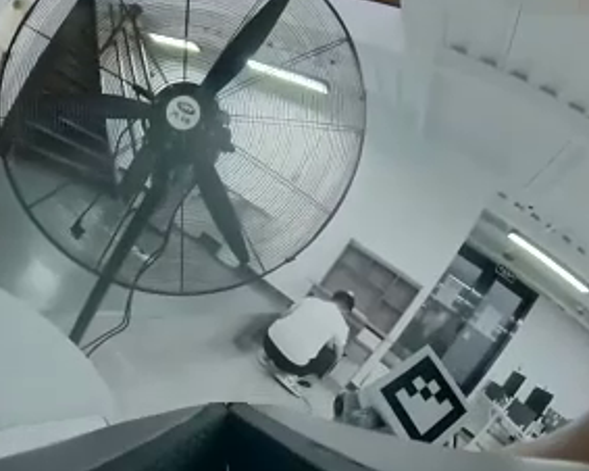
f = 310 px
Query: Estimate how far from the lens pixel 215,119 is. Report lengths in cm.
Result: I'd say 59.4 cm.
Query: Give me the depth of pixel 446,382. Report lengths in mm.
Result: It's roughly 217 mm from the lens.
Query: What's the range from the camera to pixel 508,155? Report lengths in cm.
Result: 277.4 cm or so.
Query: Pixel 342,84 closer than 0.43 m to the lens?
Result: no
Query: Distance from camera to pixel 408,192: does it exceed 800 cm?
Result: no
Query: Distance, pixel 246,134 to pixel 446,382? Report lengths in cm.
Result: Straight line: 55.1 cm.
